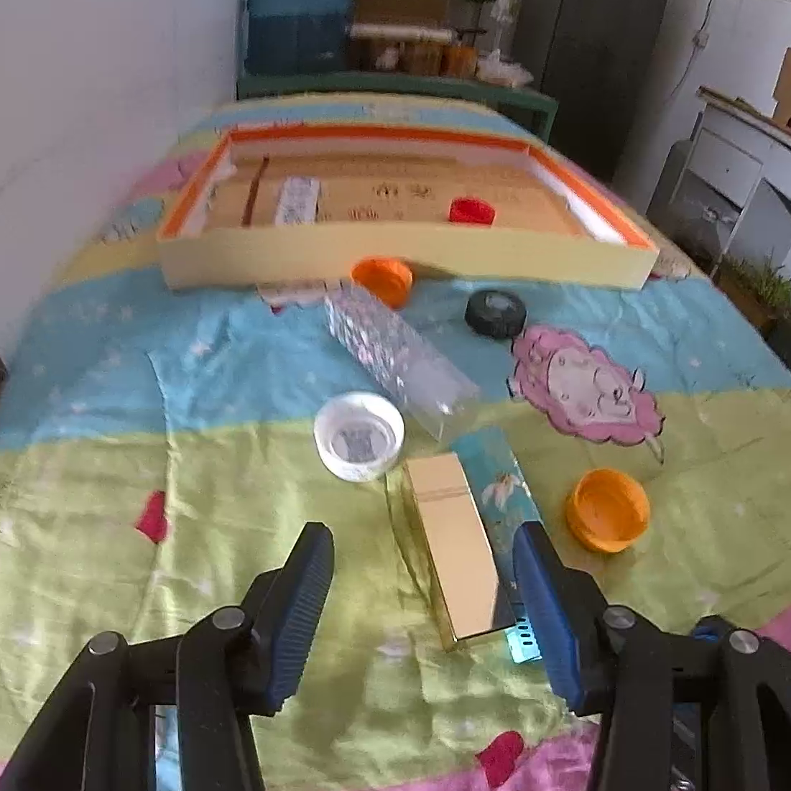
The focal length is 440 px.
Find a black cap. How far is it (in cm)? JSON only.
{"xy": [496, 314], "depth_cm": 20.4}
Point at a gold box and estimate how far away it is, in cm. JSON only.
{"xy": [451, 548], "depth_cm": 12.2}
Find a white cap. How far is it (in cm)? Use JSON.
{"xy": [358, 435], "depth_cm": 15.4}
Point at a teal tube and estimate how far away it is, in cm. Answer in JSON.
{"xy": [498, 483], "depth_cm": 14.4}
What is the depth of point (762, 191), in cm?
90.9
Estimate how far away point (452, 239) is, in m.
0.217
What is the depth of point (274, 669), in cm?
6.7
